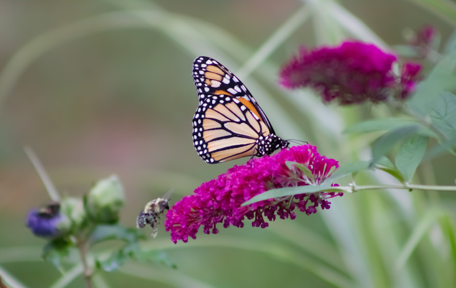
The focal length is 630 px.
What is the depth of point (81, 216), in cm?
40.0
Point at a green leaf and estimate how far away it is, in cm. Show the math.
Location: (290, 192)
Opposite edges: (242, 203), (341, 189)
Size in pixels = √((341 - 242)² + (203 - 189)²) = 100 px
Real size ≈ 4.6 cm
Depth = focal length · real size / size in pixels = 630 · 4.6 / 100 = 29.0 cm
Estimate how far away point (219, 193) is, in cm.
33.1
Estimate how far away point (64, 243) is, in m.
0.401
